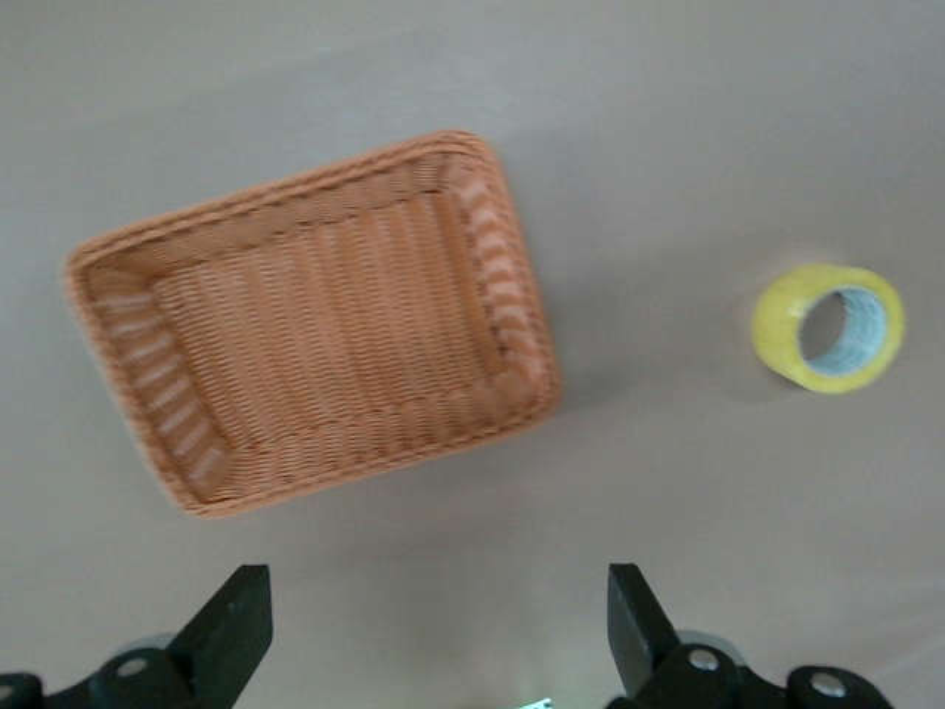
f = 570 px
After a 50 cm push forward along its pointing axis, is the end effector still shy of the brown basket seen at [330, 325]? No
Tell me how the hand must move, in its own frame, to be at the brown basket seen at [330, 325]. The gripper should go 12 cm to the left, 6 cm up and 34 cm forward.
